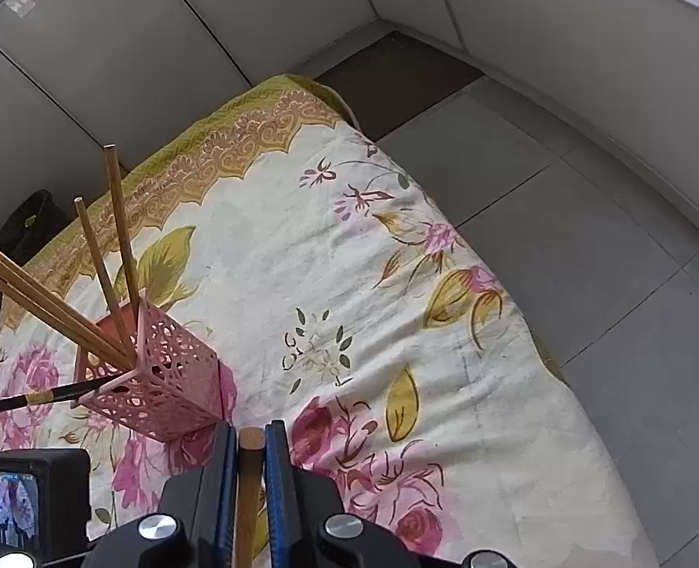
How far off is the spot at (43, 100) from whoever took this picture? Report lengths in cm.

87.7 cm or so.

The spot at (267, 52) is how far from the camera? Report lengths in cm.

I'd say 107.7 cm.

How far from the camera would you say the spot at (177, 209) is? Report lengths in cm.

Estimated at 54.5 cm.

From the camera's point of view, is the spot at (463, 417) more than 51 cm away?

no

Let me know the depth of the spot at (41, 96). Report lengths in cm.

Maybe 86.9 cm.

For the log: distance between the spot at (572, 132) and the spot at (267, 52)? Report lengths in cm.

75.2 cm

